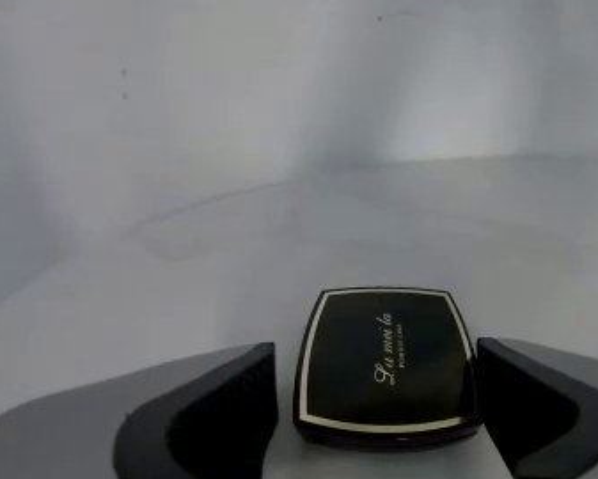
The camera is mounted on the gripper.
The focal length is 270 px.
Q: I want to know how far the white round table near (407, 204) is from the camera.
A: 26.2cm from the camera.
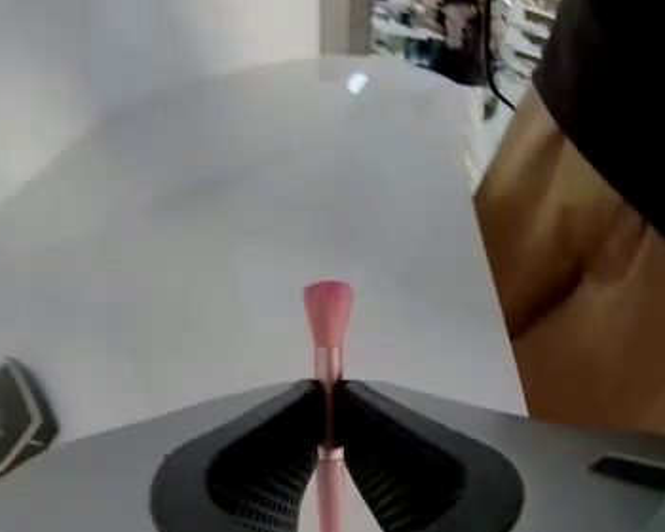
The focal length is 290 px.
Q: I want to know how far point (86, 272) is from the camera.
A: 23.6cm from the camera.
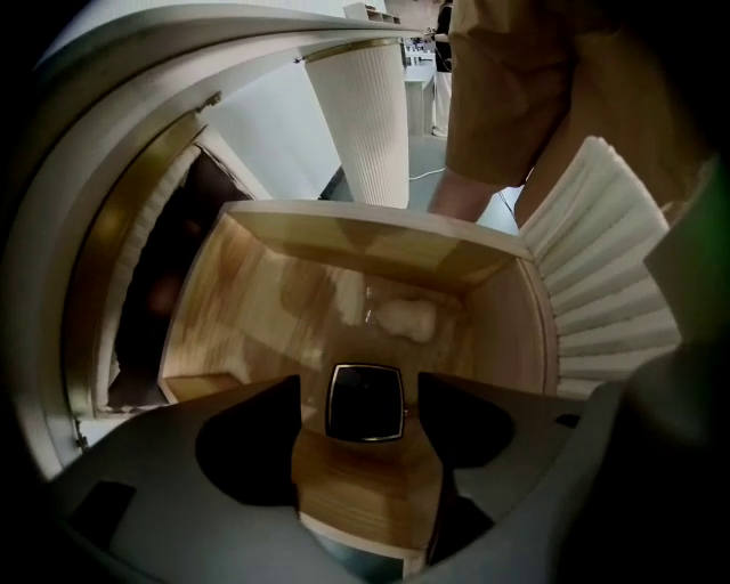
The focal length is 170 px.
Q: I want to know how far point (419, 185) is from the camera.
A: 78.0cm from the camera.
